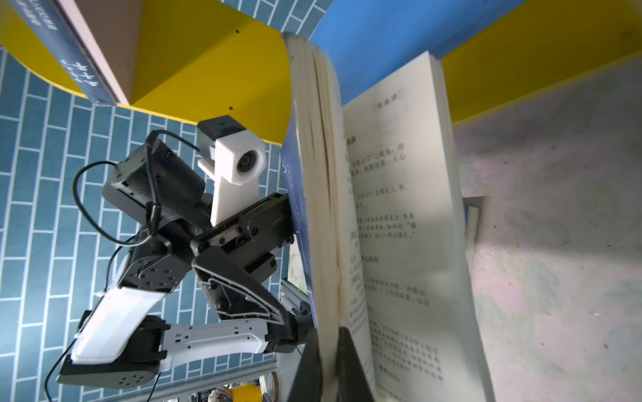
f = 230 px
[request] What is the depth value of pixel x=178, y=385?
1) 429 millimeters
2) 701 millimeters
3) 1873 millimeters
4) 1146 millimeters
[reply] 2) 701 millimeters
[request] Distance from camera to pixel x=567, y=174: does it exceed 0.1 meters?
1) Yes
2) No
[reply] 1) Yes
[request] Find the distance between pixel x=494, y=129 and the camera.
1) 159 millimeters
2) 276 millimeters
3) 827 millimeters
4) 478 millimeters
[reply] 2) 276 millimeters
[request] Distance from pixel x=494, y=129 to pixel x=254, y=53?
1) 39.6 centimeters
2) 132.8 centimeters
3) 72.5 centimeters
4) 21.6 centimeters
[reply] 1) 39.6 centimeters
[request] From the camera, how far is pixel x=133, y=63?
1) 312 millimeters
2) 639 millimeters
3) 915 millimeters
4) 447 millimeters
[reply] 1) 312 millimeters
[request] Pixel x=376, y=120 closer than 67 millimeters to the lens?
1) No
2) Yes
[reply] 1) No
